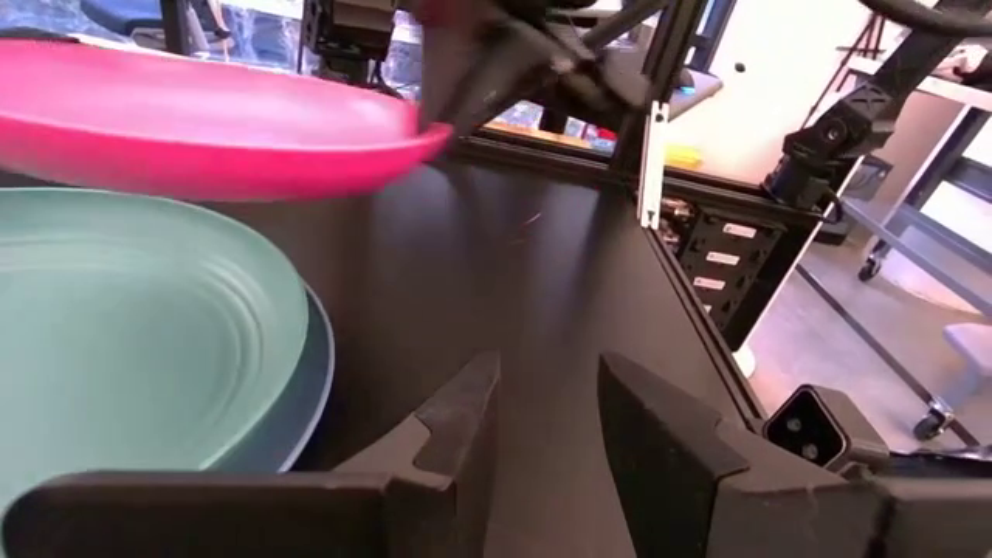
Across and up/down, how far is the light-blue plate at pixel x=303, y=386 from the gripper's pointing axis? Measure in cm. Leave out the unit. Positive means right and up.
[-10.5, -7.3]
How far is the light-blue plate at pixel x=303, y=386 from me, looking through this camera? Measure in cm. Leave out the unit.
24.1
